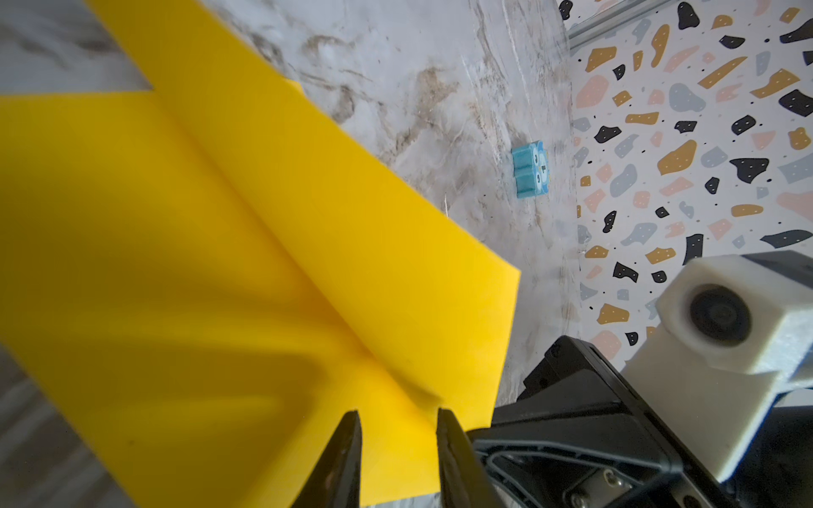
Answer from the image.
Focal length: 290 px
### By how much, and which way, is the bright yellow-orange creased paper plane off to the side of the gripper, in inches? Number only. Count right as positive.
-1.9

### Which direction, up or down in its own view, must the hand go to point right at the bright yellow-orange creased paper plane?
up

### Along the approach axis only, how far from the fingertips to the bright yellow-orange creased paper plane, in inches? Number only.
0.5

